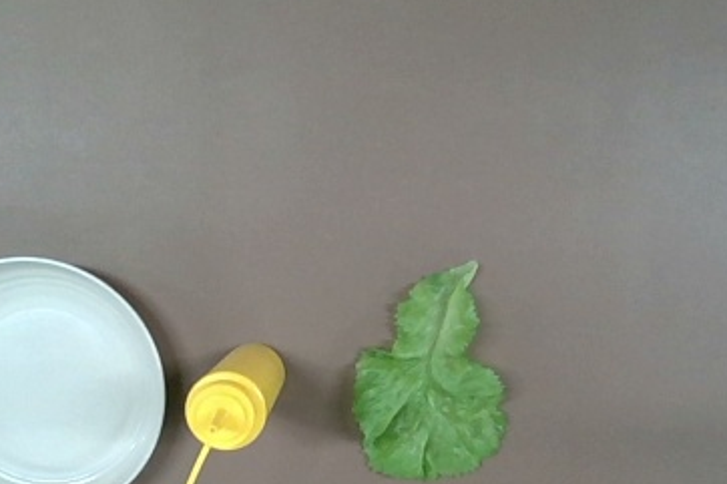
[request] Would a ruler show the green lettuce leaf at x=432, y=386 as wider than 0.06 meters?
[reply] yep
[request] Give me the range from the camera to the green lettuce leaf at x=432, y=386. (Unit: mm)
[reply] Estimated at 578 millimeters.
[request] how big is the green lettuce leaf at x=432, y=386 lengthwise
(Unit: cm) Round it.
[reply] It's about 14 centimeters long.
